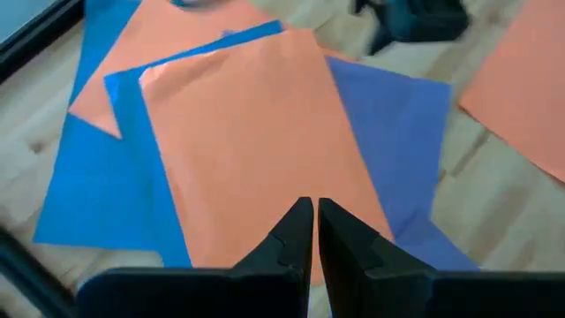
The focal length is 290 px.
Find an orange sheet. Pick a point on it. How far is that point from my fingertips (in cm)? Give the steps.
Where the fingertips would meet: pixel (311, 211), depth: about 11.0 cm
Orange sheet: pixel (250, 123), depth: about 35.1 cm
Ahead = object depth - fingertip depth = 35.1 - 11.0 = 24.1 cm
Right of the fingertips: about -5.2 cm
Down from the fingertips: about -6.6 cm
Straight-line distance = sqrt(ahead^2 + right^2 + down^2) = sqrt(24.1^2 + (-5.2)^2 + (-6.6)^2) = 25.5 cm
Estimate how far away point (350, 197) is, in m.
0.348
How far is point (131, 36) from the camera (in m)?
0.356
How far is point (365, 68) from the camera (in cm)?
37.9
